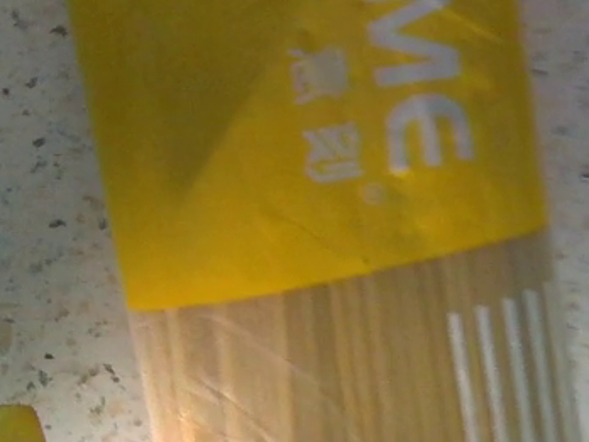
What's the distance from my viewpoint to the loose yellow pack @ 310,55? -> roughly 107mm
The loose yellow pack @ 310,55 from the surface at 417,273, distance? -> roughly 41mm
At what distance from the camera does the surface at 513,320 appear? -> roughly 117mm
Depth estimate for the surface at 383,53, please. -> roughly 108mm
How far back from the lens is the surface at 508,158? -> roughly 115mm
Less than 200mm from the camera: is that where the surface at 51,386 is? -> yes
